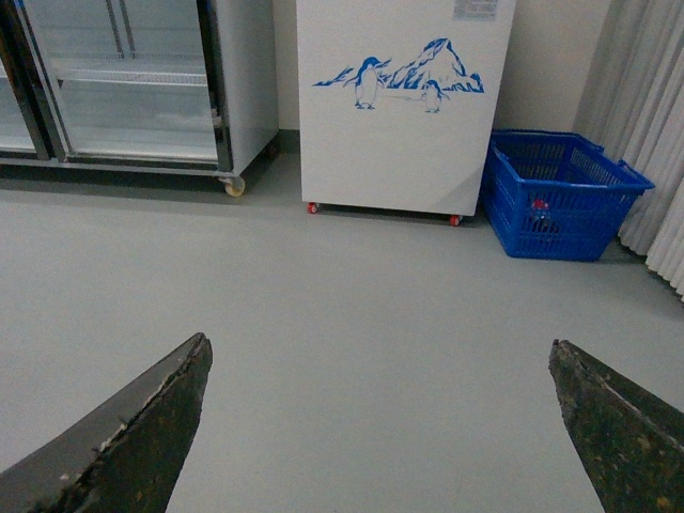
is the camera less than 0.9 metres away from the fridge at (401, 107) -> Nope.
Measure how far the point at (169, 414) and the fridge at (401, 107) are from each other. Tell me briefly. -> The distance of the point at (169, 414) from the fridge at (401, 107) is about 1.174 metres.
Given 0.03 metres, is the point at (166, 374) nearer the camera than that? -> Nope.
How far is the drink at (539, 206) from me, looking through this camera? Tell me briefly. -> The drink at (539, 206) is at a depth of 1.058 metres.
Please determine whether the point at (596, 398) is closer to the camera than the point at (501, 226). -> Yep.
